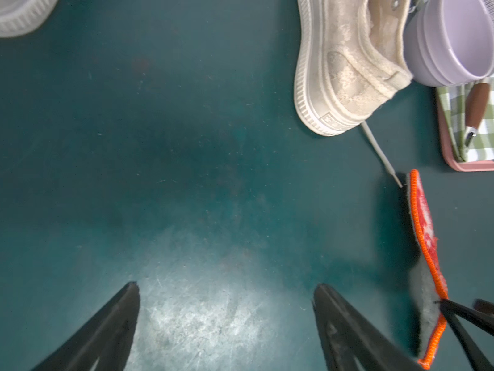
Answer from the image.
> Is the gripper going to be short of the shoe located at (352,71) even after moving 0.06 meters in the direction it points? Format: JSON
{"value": true}
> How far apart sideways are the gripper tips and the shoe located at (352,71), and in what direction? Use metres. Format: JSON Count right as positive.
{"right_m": 0.106}
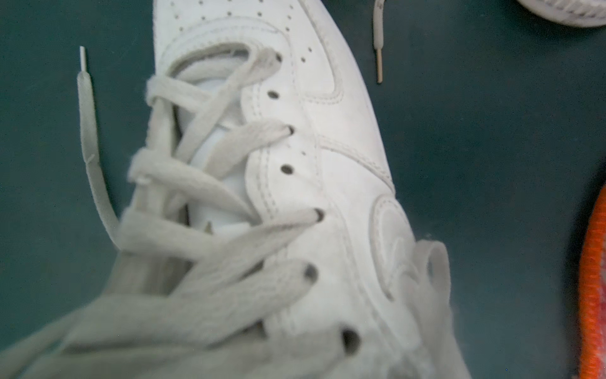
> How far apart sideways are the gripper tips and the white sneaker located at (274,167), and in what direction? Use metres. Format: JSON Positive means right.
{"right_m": -0.015}
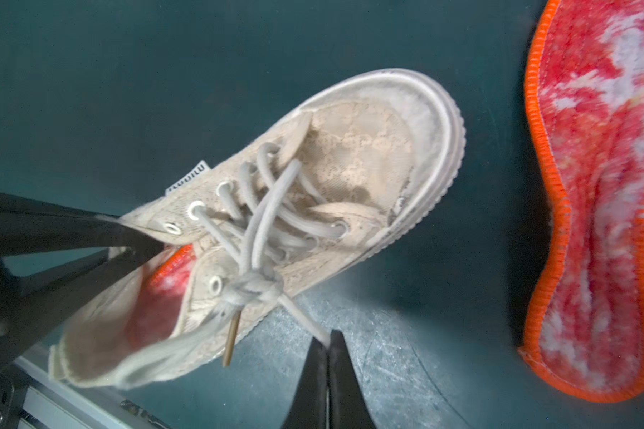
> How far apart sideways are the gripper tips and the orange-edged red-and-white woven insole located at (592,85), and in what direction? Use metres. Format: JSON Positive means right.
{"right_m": 0.153}
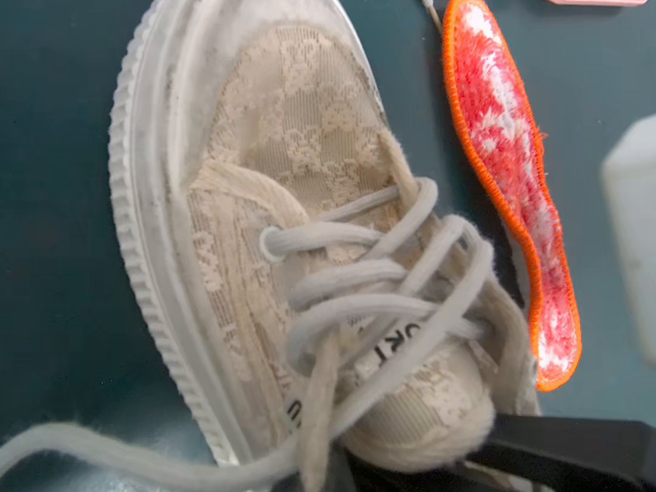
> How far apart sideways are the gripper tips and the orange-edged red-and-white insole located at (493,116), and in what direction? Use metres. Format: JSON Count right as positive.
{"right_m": 0.107}
